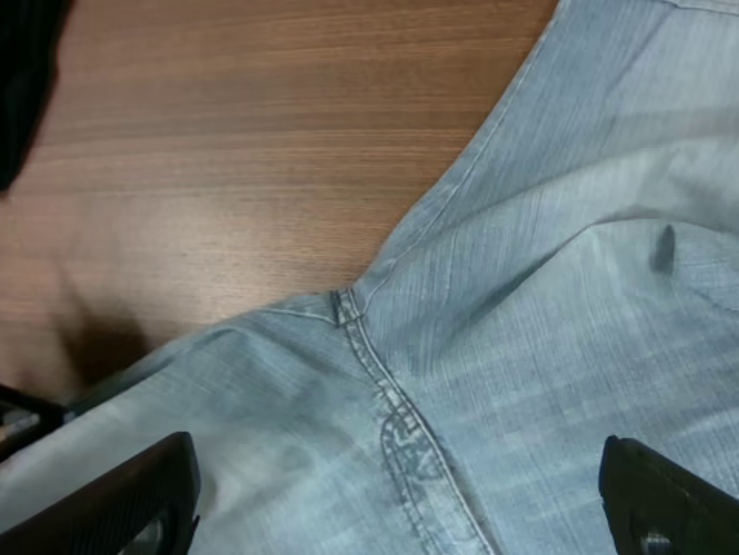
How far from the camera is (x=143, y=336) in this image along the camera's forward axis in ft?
1.21

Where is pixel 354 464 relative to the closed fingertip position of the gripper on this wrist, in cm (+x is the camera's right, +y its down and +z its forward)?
(-1.6, 8.0, 21.2)

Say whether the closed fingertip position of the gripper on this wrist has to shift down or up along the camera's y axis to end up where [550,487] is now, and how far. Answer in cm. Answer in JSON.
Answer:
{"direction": "down", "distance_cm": 8.3}

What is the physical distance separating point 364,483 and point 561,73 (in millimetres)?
287

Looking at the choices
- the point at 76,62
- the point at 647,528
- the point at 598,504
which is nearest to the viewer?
the point at 647,528

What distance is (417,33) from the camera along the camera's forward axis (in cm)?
35.1

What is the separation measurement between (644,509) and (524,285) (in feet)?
0.75

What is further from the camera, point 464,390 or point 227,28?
point 227,28

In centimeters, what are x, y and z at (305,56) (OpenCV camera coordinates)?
(-4.7, -16.4, 37.5)

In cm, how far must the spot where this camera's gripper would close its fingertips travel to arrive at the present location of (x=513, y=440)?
21.0

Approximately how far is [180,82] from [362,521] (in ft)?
1.14

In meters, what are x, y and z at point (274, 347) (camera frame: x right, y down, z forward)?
(-0.062, 0.046, 0.337)

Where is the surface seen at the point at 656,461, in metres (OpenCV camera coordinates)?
(0.046, 0.030, 0.076)

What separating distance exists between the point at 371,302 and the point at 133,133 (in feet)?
0.81

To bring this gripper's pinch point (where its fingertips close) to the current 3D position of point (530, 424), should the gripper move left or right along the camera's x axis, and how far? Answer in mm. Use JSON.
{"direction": "right", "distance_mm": 85}

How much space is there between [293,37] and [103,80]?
0.556ft

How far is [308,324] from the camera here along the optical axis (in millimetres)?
333

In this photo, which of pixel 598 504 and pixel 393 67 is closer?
pixel 598 504

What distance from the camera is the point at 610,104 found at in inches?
11.86

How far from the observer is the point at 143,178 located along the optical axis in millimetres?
397

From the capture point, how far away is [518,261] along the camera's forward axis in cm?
30.1

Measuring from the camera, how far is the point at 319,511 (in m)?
0.31

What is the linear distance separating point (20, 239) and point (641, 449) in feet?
1.55

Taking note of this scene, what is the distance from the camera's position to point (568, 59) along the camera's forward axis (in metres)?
0.32

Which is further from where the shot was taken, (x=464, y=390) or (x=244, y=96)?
(x=244, y=96)

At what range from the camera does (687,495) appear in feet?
0.21

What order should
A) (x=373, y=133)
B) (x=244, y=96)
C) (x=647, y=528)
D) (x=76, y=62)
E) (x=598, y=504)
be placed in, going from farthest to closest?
(x=76, y=62), (x=244, y=96), (x=373, y=133), (x=598, y=504), (x=647, y=528)
